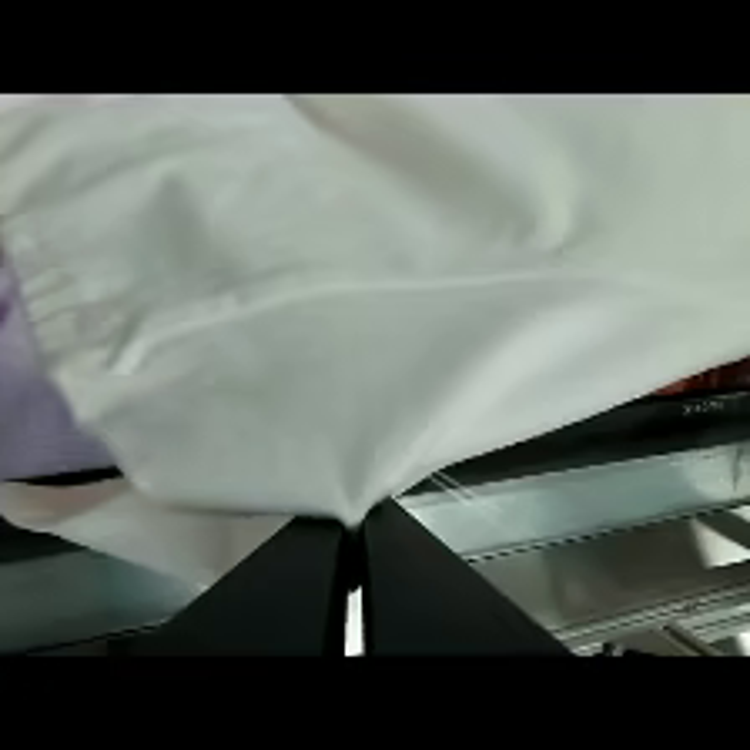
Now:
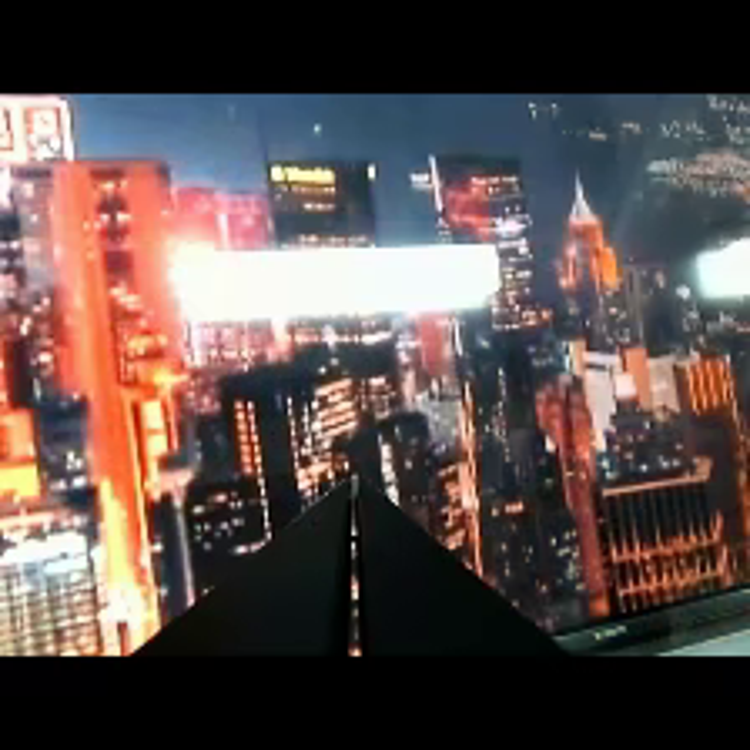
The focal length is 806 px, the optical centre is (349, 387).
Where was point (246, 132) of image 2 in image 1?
out of view
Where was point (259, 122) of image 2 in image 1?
out of view
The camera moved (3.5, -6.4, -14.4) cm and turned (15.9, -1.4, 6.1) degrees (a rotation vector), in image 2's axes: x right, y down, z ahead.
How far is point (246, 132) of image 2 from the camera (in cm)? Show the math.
Match in image 1: out of view, so can't triangulate
Estimated depth ≈ 50.0 cm
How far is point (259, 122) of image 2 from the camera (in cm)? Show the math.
Match in image 1: out of view, so can't triangulate
Estimated depth ≈ 50.3 cm
